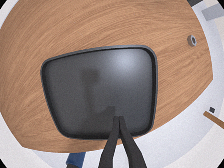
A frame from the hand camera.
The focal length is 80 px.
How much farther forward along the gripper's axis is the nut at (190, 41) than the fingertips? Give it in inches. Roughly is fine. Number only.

3

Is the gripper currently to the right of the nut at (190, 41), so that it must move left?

no

